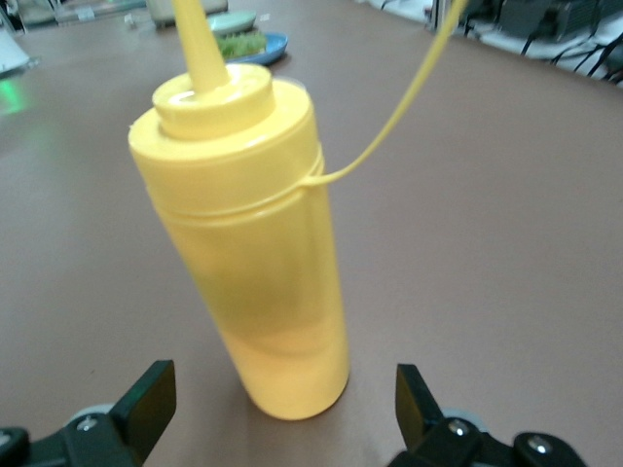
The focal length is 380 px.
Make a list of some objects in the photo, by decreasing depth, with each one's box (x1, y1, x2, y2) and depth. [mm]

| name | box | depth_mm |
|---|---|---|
| blue plate | [227, 33, 288, 65] | 777 |
| green sponge | [216, 31, 267, 60] | 731 |
| yellow squeeze bottle | [128, 0, 348, 419] | 101 |

